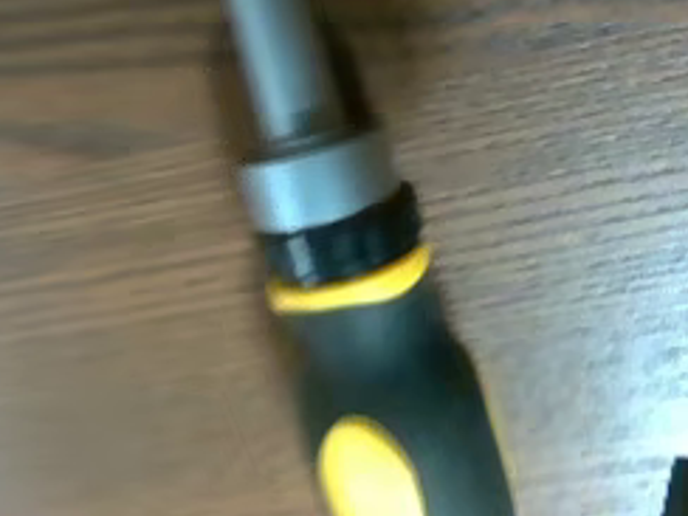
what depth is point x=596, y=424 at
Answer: 163 mm
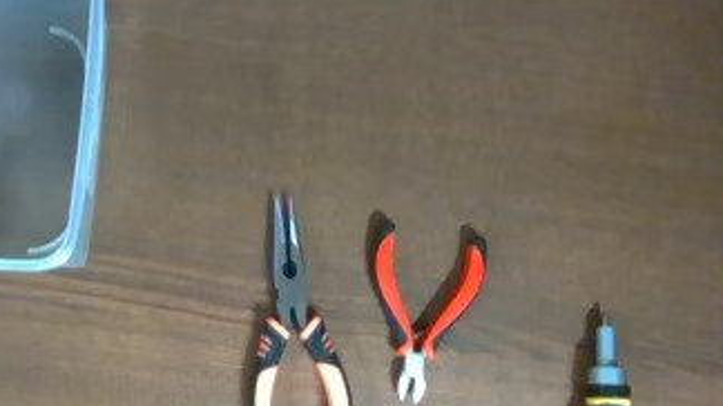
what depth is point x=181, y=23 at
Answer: 471 mm
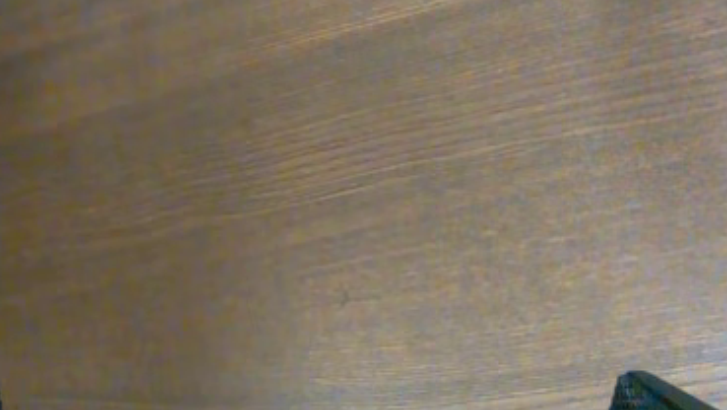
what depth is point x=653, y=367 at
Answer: 382 mm
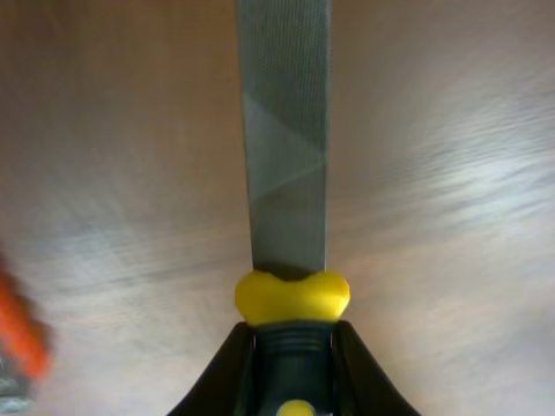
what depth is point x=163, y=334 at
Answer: 185 mm
